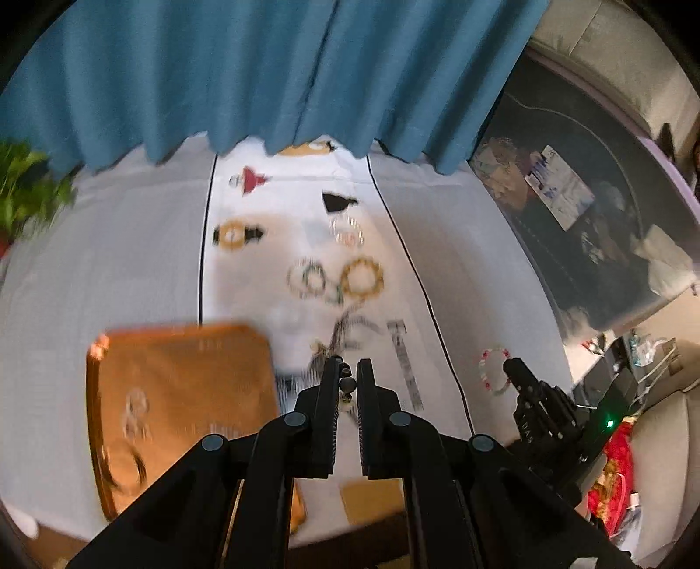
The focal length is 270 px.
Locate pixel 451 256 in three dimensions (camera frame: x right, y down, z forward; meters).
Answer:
(0.189, -0.075, 0.473)

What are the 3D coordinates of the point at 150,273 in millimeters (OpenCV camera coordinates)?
(-278, -33, 303)

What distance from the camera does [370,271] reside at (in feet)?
1.323

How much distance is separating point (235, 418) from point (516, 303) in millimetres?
517

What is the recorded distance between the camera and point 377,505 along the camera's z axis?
24.4 cm

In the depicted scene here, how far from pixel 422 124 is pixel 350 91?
0.169 m

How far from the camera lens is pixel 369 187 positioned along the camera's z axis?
50.6 cm

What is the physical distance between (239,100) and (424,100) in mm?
358

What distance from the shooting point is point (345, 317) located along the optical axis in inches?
13.96

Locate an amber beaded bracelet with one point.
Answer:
[361, 278]

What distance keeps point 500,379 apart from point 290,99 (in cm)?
59.0

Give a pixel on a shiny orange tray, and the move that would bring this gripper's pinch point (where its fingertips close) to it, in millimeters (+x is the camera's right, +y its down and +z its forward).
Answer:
[184, 394], offset (-187, 76, 120)

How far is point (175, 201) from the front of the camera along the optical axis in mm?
369

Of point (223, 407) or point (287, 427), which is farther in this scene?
point (223, 407)

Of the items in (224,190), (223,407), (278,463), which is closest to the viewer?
(278,463)

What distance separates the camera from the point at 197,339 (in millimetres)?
283

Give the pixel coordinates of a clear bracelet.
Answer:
(348, 230)

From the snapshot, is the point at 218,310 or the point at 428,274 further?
the point at 428,274

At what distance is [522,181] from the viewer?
50.0 cm

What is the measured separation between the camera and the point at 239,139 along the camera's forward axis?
1.446 ft
